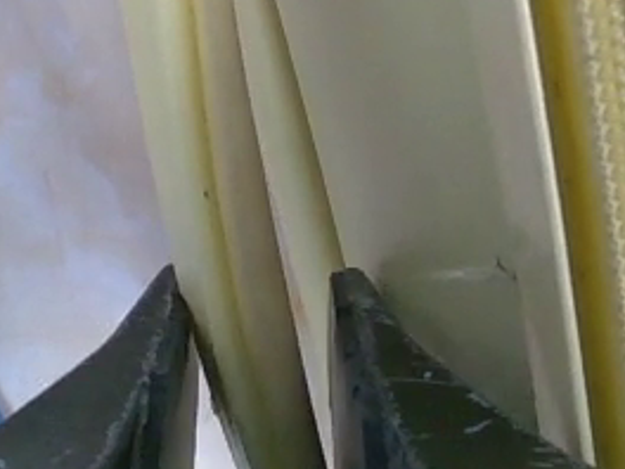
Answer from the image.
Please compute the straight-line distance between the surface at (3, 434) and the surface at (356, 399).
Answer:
Approximately 3.9cm
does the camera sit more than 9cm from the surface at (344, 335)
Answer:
Yes
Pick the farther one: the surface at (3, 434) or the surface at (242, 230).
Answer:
The surface at (242, 230)
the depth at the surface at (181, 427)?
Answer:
Approximately 11.3cm
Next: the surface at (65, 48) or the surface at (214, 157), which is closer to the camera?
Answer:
The surface at (214, 157)
